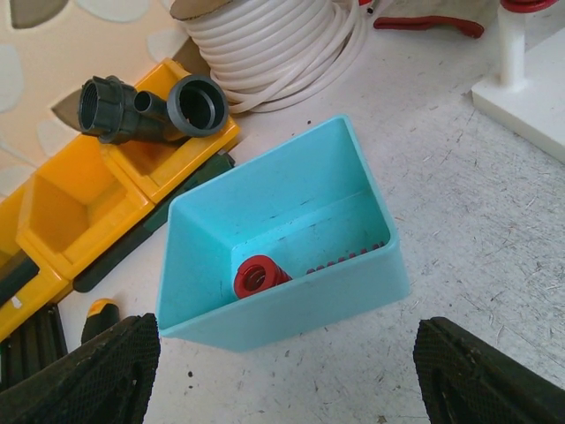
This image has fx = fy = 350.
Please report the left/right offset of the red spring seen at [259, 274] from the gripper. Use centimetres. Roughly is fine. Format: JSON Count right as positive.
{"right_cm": -2}
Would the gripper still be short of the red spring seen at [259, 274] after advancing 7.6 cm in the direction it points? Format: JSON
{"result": true}
